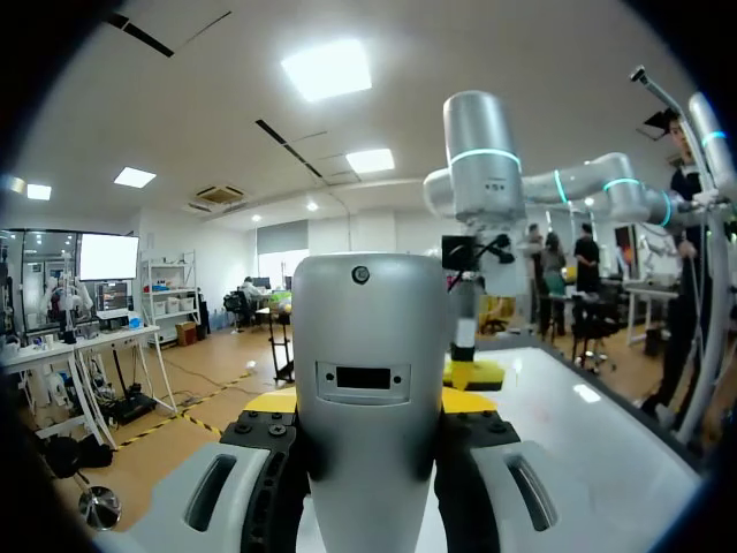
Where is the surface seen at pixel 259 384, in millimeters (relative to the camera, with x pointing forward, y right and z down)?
(2111, -1148, 992)

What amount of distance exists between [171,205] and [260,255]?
2.59 metres

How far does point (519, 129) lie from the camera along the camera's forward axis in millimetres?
2011

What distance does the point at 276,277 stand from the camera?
533.5 cm

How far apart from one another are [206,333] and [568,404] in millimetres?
5211

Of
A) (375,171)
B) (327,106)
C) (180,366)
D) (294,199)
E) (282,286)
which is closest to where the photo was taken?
(327,106)

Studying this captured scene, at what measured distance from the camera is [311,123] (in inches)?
81.50

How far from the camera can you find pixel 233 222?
4.70m

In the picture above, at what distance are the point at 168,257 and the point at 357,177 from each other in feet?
12.55

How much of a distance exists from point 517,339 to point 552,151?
10.648 ft

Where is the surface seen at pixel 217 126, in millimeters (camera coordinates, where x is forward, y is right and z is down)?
(1645, -1551, -1572)

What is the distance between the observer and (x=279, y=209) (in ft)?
14.70

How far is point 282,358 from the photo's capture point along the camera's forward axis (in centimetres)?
275.5

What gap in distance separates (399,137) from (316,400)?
3.07m

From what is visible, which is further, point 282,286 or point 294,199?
point 282,286

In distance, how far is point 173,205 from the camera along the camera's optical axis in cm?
316.8

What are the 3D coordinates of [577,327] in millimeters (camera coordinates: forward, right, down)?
(1633, 1860, 389)

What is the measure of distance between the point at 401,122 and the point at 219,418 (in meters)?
3.26

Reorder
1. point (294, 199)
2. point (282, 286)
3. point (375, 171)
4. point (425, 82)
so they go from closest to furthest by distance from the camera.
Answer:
point (425, 82), point (375, 171), point (294, 199), point (282, 286)

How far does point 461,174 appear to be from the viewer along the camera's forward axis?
0.26 metres

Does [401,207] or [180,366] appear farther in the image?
[401,207]

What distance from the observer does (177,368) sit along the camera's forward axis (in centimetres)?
221.4

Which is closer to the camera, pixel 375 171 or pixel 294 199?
pixel 375 171
